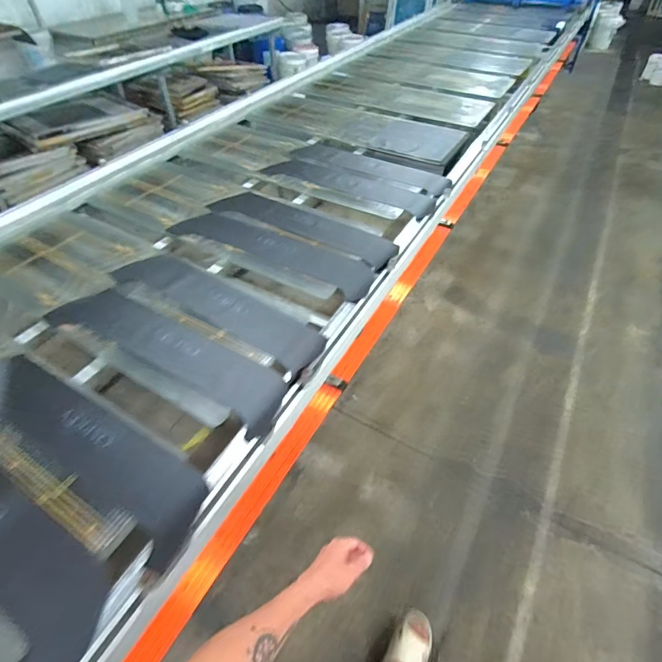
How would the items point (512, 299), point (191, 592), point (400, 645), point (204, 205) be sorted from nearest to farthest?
point (191, 592)
point (400, 645)
point (204, 205)
point (512, 299)

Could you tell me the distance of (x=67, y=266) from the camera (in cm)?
130.0

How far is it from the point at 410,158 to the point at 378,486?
4.879 feet

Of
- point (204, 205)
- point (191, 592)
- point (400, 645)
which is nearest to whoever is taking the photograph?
point (191, 592)

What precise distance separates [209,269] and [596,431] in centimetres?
179.3

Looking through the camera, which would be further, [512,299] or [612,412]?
[512,299]

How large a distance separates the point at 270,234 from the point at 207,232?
0.230 metres

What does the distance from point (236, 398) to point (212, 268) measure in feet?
1.880

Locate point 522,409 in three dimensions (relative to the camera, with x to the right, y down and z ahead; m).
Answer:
(0.907, 0.368, 1.842)

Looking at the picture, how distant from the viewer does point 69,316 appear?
1.157 m

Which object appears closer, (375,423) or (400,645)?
(400,645)

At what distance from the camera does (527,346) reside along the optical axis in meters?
2.074

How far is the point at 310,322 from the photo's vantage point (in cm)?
108.2

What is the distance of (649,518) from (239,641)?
1.747 m

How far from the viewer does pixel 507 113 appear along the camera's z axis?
210.6 centimetres

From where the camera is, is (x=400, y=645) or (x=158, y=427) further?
(x=158, y=427)

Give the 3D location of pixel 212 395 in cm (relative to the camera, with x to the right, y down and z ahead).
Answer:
(-27.8, 15.2, 91.7)

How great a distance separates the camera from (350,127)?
6.601 feet

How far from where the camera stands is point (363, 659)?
1.203 metres

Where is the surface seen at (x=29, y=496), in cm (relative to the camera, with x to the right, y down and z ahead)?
(-60.3, 33.0, 77.9)

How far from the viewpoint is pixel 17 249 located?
59.95 inches

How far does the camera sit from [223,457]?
2.678 feet

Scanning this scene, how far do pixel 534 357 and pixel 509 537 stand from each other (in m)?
0.936
